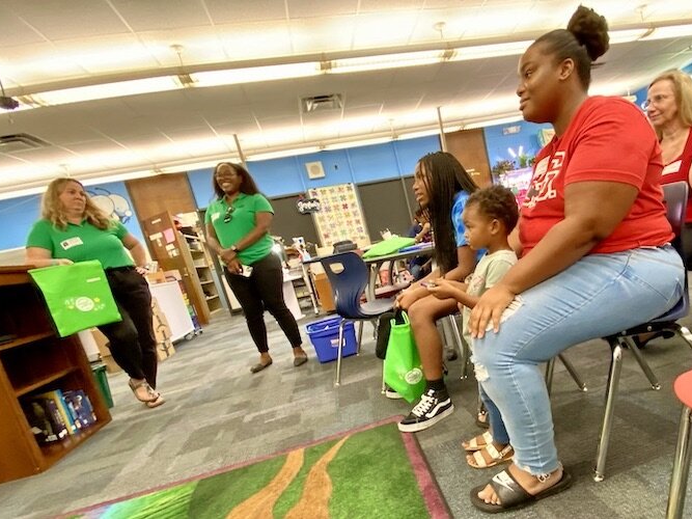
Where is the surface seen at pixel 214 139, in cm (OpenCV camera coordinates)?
(-229, -208, 586)

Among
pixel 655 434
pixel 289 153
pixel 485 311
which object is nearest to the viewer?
pixel 485 311

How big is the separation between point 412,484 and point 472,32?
4.99 metres

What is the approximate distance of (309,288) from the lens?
4873 millimetres

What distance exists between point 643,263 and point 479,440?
75 centimetres

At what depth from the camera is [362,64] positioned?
14.0ft

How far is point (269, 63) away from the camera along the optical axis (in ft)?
12.5

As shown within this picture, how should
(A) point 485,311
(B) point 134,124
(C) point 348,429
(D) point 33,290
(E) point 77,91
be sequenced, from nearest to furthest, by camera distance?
1. (A) point 485,311
2. (C) point 348,429
3. (D) point 33,290
4. (E) point 77,91
5. (B) point 134,124

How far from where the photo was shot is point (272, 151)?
7020 millimetres

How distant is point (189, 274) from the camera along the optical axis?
5932 millimetres

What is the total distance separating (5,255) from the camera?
6156mm

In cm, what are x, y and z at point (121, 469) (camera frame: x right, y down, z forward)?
(-106, 99, 158)

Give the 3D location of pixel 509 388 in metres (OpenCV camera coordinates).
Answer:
(0.38, 0.30, 0.81)

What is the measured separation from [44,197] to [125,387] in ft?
6.24

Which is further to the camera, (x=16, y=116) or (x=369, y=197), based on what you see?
(x=369, y=197)

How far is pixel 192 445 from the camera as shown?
167cm

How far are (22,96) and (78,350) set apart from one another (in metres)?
3.01

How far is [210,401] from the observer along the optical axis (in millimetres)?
2234

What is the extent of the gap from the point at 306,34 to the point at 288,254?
3.38 meters

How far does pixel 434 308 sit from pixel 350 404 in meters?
0.72

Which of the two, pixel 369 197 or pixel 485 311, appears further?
pixel 369 197

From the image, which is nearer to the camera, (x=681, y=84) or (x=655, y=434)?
(x=655, y=434)

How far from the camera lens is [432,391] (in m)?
1.40
